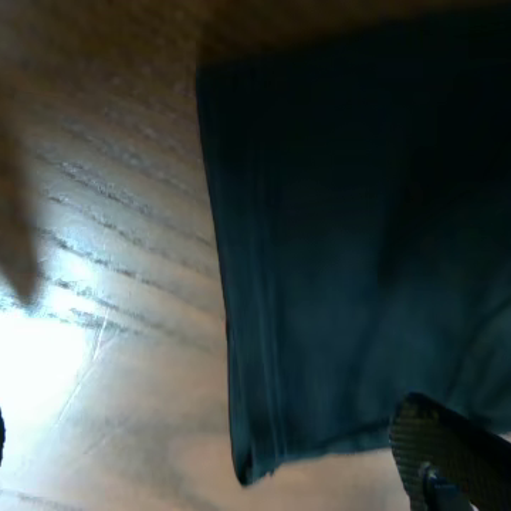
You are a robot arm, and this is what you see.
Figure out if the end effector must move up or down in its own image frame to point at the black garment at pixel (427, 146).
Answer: Up
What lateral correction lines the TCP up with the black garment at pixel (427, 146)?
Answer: Right by 2.2 in
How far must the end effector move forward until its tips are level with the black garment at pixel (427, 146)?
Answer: About 1.5 in
